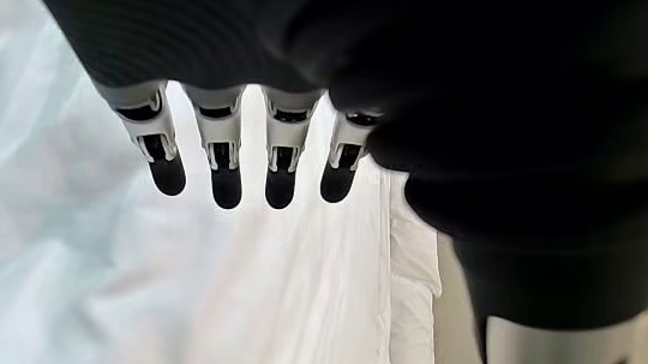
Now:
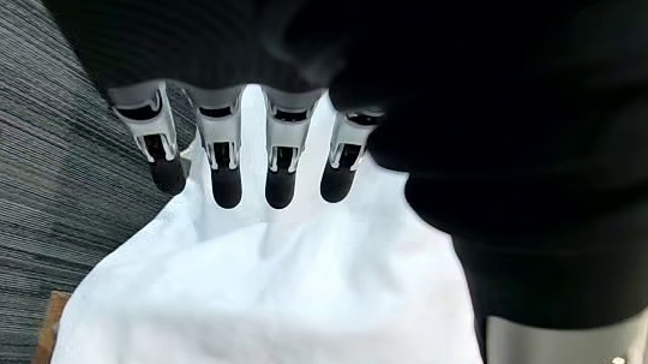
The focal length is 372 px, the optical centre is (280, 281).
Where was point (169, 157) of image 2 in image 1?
on the gripper
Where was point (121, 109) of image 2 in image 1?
on the gripper
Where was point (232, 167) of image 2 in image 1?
on the gripper
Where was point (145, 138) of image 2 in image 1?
on the gripper
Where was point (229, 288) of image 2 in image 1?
out of view
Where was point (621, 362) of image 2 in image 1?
on the gripper
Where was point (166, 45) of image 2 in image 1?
on the gripper
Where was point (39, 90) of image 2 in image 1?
out of view
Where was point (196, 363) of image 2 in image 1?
out of view
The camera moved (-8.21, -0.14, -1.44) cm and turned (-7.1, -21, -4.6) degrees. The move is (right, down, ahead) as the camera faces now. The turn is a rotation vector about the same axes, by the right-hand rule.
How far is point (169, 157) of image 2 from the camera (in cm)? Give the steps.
In image 1: it moves with the camera, so can't triangulate
Depth by eye ≈ 15.0 cm
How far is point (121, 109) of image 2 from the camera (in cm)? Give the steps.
In image 1: it moves with the camera, so can't triangulate
Depth by eye ≈ 11.4 cm
